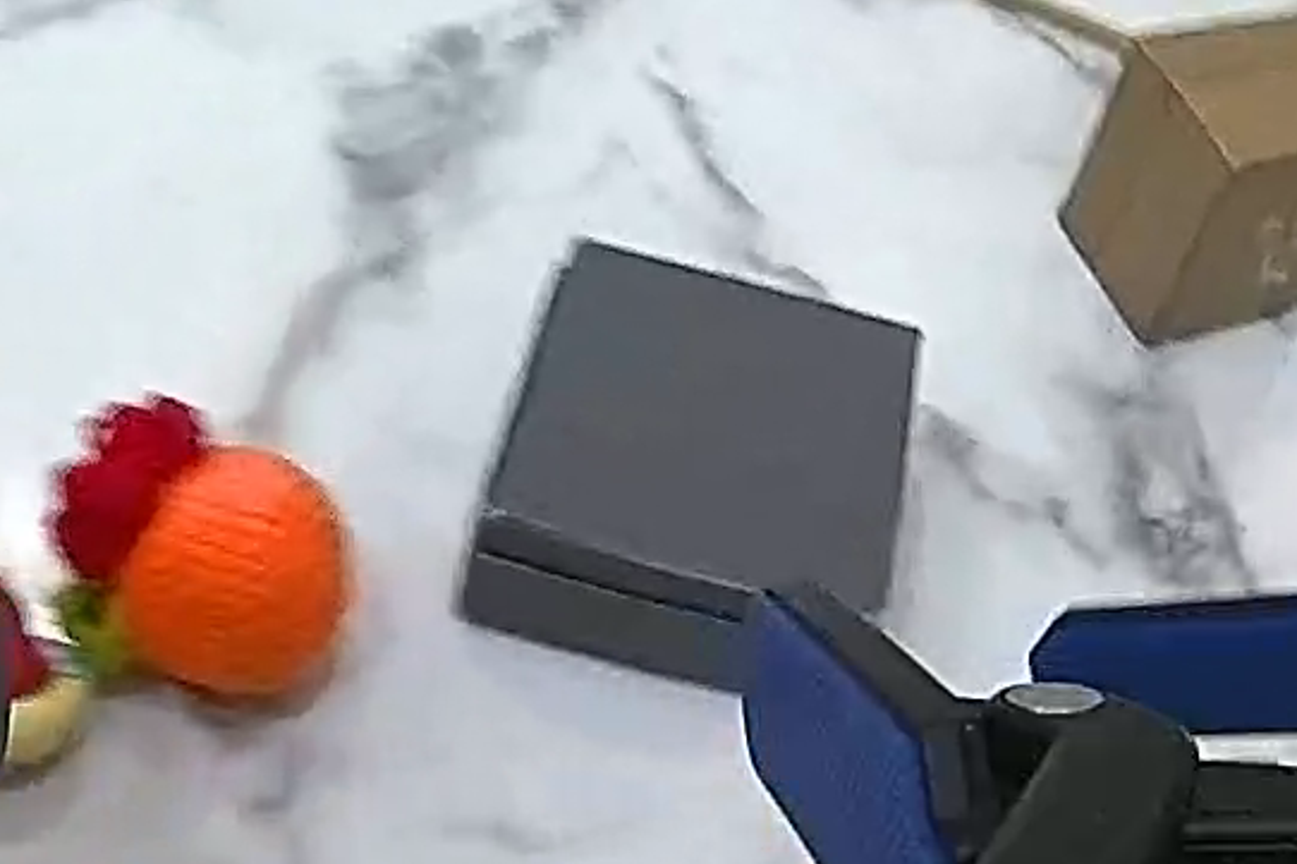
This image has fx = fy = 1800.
| the flat dark grey box located at (704, 467) est. width | 7.3 cm |
| marble table pixel | (381, 132) |
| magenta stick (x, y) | not in the image |
